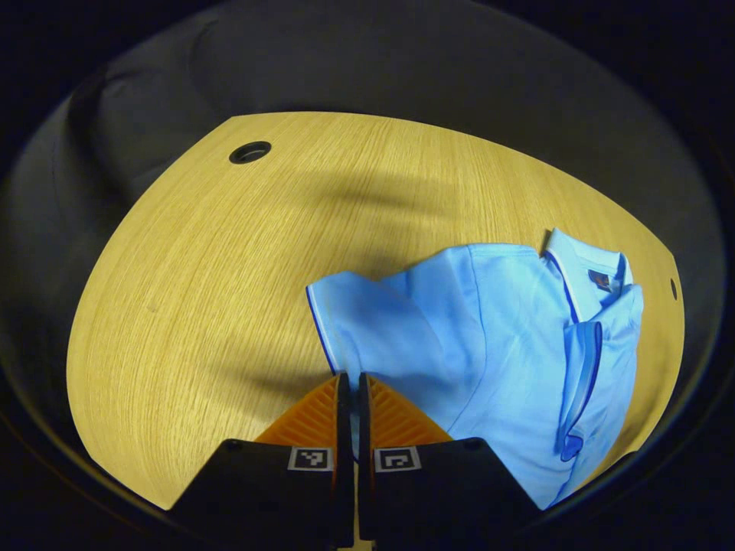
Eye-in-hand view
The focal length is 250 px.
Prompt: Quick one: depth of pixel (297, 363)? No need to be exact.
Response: Around 0.15 m.

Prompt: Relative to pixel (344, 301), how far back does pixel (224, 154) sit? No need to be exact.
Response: Around 0.10 m.

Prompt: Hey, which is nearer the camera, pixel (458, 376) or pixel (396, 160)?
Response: Pixel (458, 376).

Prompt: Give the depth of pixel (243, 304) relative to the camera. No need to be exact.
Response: Around 0.17 m.

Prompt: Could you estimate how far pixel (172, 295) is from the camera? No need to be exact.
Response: Around 0.17 m.

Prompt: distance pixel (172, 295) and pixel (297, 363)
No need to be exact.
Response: Around 0.14 m.

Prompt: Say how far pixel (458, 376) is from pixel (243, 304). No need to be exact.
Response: Around 0.17 m.

